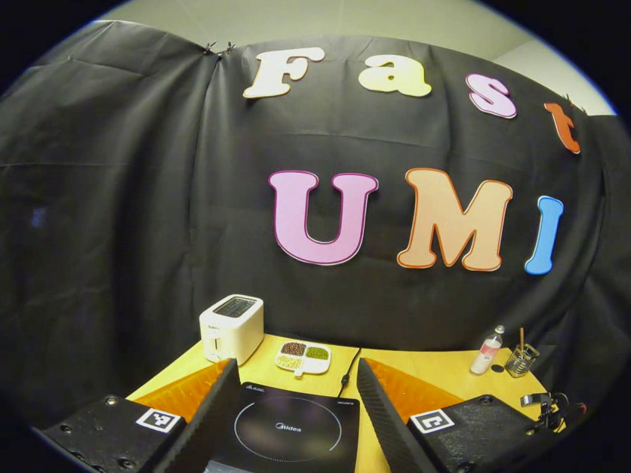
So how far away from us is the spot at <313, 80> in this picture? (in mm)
615 mm
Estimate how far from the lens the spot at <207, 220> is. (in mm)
723 mm
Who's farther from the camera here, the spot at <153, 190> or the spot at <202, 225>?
the spot at <202, 225>
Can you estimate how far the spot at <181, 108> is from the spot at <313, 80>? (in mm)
458 mm
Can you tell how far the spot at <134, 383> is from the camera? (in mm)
493 mm
